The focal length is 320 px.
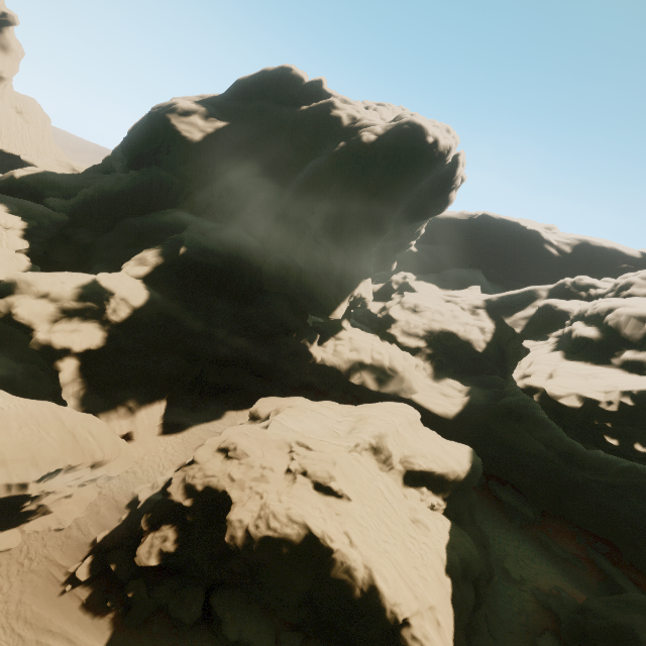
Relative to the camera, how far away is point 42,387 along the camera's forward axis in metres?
31.8

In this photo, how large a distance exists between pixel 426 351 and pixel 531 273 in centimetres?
3874

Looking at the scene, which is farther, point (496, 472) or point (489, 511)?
point (496, 472)

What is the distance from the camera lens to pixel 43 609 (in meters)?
15.1

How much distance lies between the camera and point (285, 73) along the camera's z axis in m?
46.8

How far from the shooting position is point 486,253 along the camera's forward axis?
66.9m

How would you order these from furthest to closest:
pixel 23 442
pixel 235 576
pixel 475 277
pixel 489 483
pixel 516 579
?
pixel 475 277 > pixel 489 483 > pixel 516 579 > pixel 23 442 > pixel 235 576

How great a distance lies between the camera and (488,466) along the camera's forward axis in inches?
1286

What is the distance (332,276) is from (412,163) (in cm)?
1570

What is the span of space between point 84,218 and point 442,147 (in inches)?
1706

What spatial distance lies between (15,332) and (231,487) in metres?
22.3

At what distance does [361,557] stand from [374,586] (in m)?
1.16

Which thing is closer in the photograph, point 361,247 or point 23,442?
point 23,442

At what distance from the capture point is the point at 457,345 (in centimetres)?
4281

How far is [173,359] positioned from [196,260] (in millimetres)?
9585

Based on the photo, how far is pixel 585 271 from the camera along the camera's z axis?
6047 centimetres

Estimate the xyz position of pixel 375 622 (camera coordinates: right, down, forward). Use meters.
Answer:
(2.27, 12.84, 13.86)

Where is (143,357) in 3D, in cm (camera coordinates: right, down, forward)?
(-1424, 277, 2567)

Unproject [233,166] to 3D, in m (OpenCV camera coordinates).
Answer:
(-11.23, -19.73, 40.59)

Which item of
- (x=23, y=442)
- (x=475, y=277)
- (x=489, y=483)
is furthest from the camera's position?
(x=475, y=277)

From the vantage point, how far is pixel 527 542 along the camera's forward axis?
1117 inches

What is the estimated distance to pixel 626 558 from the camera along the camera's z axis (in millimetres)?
28172

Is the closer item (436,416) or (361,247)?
(436,416)
